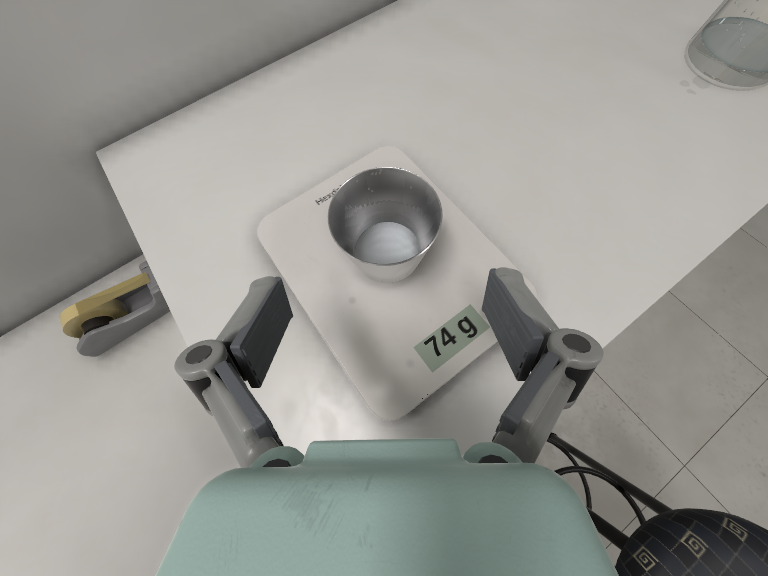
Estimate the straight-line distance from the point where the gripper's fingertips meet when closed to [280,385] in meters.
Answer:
0.15

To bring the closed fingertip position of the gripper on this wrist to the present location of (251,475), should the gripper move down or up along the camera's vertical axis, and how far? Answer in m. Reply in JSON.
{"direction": "down", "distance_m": 0.033}

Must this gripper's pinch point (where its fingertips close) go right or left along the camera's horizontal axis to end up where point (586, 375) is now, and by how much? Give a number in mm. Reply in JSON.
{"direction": "right", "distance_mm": 62}

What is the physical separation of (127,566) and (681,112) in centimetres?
82.8

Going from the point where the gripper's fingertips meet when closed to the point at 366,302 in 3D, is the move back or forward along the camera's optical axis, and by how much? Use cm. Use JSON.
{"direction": "forward", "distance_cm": 10.0}

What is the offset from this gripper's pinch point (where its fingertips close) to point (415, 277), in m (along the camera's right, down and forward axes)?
(0.027, -0.011, 0.105)

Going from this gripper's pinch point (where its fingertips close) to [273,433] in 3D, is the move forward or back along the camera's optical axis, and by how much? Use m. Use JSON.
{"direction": "back", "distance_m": 0.059}

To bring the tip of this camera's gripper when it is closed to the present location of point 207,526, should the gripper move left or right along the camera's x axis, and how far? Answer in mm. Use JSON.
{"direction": "left", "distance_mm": 29}

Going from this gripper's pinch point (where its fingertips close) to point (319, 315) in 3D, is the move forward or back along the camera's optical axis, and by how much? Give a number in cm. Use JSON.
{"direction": "forward", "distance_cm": 9.8}

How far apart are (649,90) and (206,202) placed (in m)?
0.52

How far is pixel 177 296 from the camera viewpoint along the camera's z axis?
10.40 inches

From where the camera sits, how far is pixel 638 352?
1101 mm

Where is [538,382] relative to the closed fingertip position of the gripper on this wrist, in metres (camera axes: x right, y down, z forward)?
(0.043, 0.025, -0.058)

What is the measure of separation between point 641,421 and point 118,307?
5.038 feet

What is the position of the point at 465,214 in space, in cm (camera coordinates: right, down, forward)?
(8.2, -7.4, 28.0)

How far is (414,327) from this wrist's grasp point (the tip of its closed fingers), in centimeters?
9.9

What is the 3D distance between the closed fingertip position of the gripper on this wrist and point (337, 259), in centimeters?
12.5

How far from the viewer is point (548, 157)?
11.77 inches

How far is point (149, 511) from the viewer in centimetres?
34.8

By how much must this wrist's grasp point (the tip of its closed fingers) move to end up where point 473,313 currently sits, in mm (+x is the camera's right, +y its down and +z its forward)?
(73, 19, 92)
